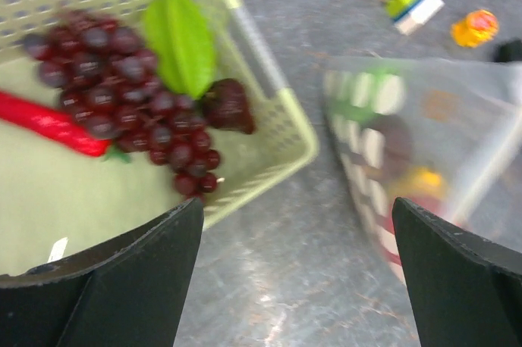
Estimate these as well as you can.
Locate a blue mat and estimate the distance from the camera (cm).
not in this picture
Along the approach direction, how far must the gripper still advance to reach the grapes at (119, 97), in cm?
approximately 12.5 cm
